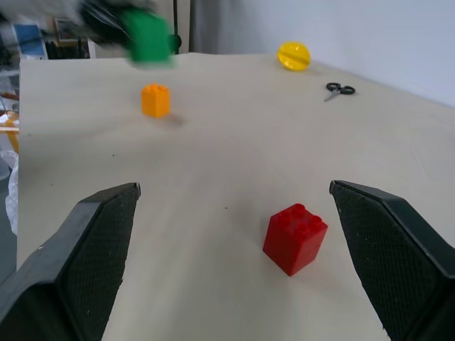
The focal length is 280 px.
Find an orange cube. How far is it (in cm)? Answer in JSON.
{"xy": [156, 100], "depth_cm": 39.9}
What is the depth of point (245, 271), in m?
0.208
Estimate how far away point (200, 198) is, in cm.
27.1
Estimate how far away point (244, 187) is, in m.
0.293
